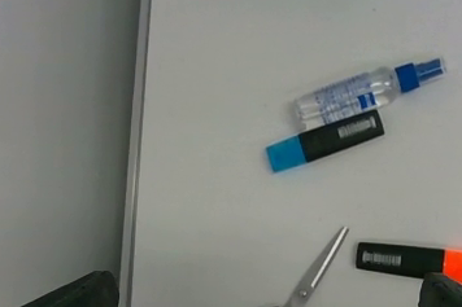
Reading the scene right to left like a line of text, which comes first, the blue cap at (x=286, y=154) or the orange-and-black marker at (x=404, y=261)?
The orange-and-black marker
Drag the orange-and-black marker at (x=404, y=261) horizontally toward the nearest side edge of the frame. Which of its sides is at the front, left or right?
Right
